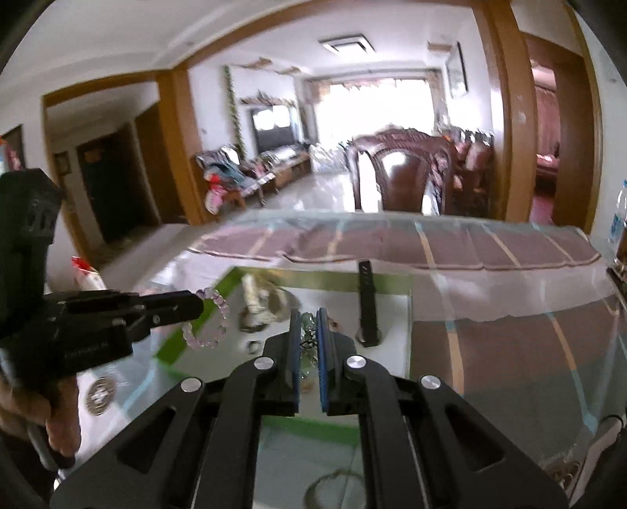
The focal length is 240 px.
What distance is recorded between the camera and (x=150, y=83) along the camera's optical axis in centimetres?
228.3

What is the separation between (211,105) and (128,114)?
166.6 centimetres

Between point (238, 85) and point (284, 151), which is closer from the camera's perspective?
point (238, 85)

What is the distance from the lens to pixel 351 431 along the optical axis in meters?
0.15

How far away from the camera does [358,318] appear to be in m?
0.33

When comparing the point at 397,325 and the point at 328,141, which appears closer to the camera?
the point at 397,325

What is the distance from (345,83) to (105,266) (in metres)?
6.06

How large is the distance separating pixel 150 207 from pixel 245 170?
1.99 meters

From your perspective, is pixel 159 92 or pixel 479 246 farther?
pixel 159 92

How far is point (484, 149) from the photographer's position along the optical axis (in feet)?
5.90

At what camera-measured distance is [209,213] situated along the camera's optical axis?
3199 mm

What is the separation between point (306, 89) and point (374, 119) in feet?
6.05

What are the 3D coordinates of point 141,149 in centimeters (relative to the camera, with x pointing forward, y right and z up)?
(305.8, -287.0, 178.1)

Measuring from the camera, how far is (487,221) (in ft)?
1.77

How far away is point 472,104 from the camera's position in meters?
2.24

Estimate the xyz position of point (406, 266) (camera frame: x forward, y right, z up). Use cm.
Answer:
(42.9, 18.0, -2.3)

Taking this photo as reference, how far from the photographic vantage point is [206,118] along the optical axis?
115.27 inches
